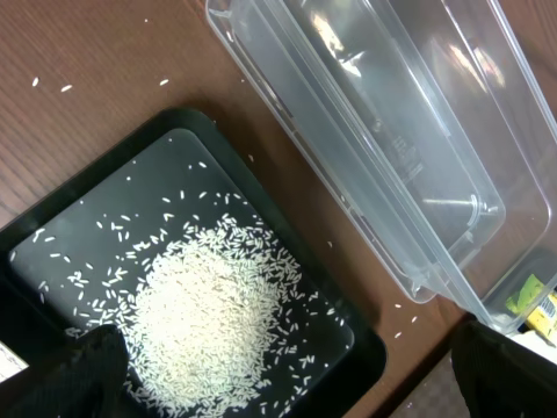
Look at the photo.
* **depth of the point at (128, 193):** 280 mm
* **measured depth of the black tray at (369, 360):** 328 mm
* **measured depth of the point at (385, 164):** 229 mm
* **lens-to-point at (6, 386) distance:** 65 mm
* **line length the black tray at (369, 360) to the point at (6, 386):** 310 mm
